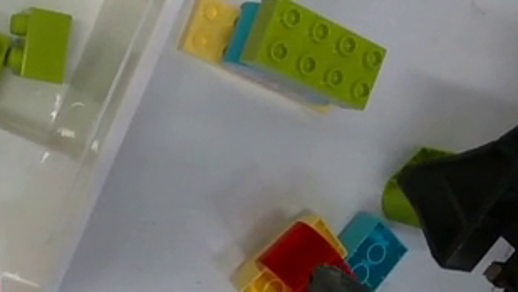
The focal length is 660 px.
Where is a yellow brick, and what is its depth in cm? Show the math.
Pixel: (212, 22)
Edge pixels: (198, 57), (220, 1)
Span in the image = sqrt((220 - 198)**2 + (57 - 1)**2) = 60 px
Real span ~ 3.2 cm
Distance from the camera = focal length * real span / span in the image = 660 * 3.2 / 60 = 35.2 cm
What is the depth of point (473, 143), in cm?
42.7
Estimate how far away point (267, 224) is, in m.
0.391
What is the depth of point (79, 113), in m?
0.307
